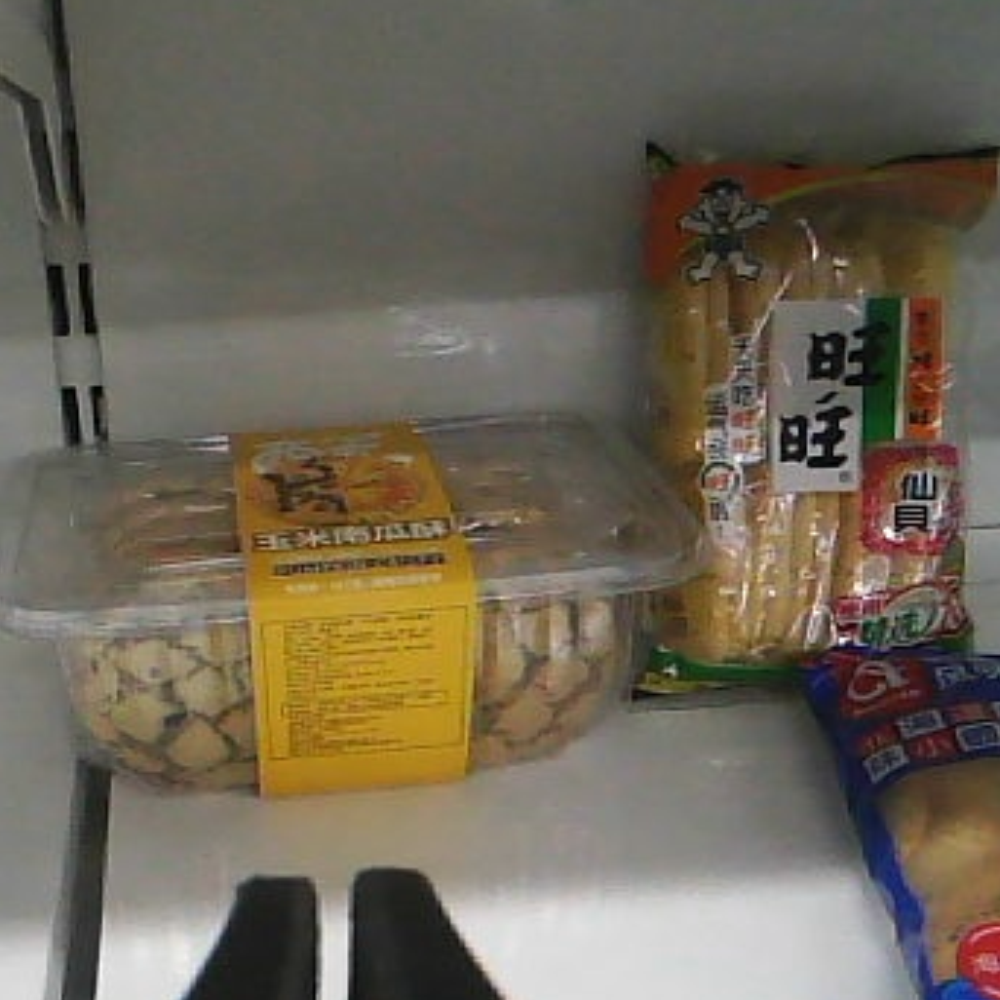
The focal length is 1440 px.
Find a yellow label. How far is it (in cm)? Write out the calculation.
Pixel: (361, 571)
Opposite edges: (249, 615), (473, 596)
Apparent size = sqrt((473 - 249)^2 + (615 - 596)^2) = 225 px
True size: about 7.1 cm
Depth = focal length * true size / apparent size = 1440 * 7.1 / 225 = 45.4 cm
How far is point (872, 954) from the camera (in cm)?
42.4
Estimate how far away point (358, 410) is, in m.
0.593
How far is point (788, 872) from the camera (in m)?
0.461
